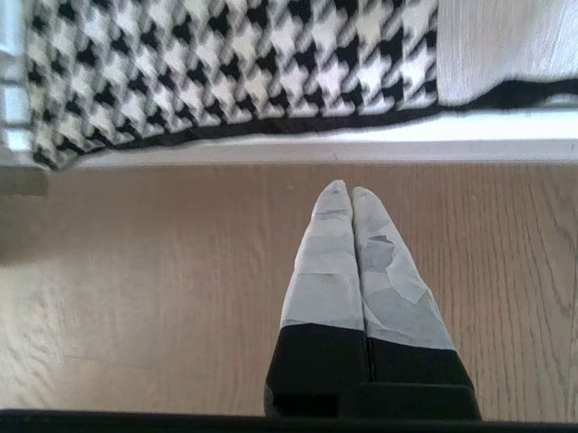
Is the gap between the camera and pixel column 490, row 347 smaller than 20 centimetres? no
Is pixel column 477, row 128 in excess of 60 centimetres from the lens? no
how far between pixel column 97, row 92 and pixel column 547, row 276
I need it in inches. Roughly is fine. about 14 inches
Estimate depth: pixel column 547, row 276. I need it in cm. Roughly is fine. about 30 centimetres
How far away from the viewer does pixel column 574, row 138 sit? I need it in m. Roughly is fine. about 0.24 metres
